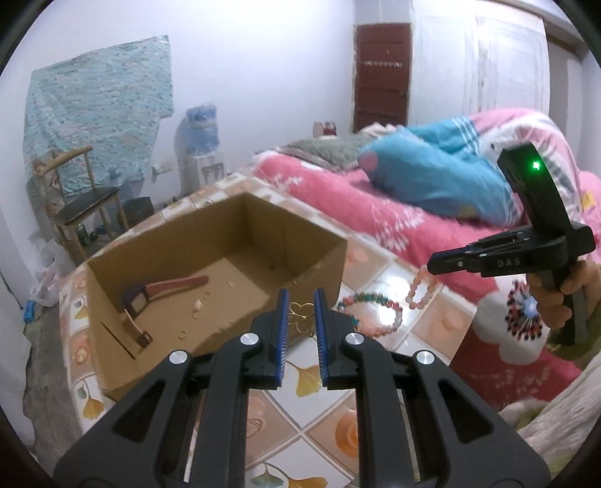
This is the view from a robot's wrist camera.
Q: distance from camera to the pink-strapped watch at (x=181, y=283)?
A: About 33.4 centimeters.
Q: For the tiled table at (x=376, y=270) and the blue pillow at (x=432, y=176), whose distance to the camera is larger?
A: That's the blue pillow.
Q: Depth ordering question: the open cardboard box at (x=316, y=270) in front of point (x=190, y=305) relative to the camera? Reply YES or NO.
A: YES
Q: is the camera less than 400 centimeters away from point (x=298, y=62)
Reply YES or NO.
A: YES
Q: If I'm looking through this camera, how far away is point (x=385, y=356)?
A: It's 6.7 centimeters away.
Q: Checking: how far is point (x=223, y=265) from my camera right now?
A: Approximately 39.6 centimeters.
